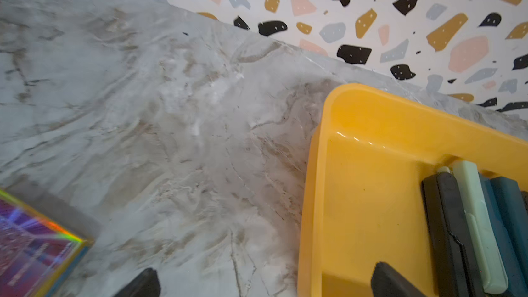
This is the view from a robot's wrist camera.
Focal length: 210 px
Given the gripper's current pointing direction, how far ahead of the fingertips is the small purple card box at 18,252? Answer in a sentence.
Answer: The forward distance from the fingertips along the gripper's axis to the small purple card box at 18,252 is 2.1 inches.
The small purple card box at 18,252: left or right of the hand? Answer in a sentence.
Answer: In this image, the small purple card box at 18,252 sits on the gripper's left.
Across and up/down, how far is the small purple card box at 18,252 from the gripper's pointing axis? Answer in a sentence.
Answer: Aligning the claw with the small purple card box at 18,252 in the tool frame takes 7.4 inches to the left and 1.8 inches down.
